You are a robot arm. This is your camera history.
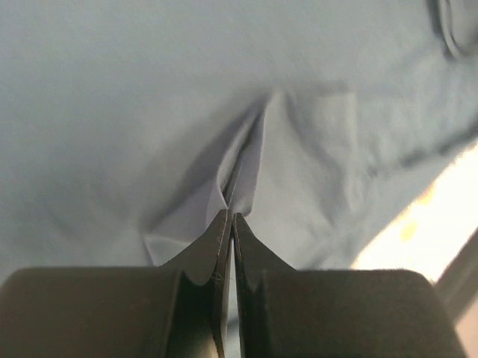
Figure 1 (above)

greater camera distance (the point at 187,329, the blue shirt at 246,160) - the blue shirt at 246,160
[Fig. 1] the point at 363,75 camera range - 24.1 centimetres
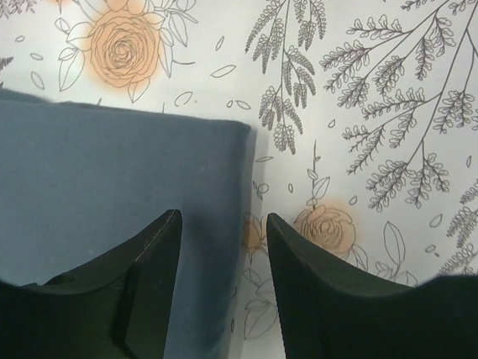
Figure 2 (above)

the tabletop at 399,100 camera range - 14.9 centimetres
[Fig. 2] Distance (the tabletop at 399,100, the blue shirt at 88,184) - 15.9 centimetres
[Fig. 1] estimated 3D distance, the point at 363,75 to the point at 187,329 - 25.5 centimetres
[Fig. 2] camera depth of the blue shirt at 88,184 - 17.2 centimetres
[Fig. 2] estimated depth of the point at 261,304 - 17.3 centimetres
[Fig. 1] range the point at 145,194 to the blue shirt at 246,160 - 7.6 centimetres
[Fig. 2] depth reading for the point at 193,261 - 17.0 centimetres
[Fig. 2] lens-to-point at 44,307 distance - 4.3 centimetres
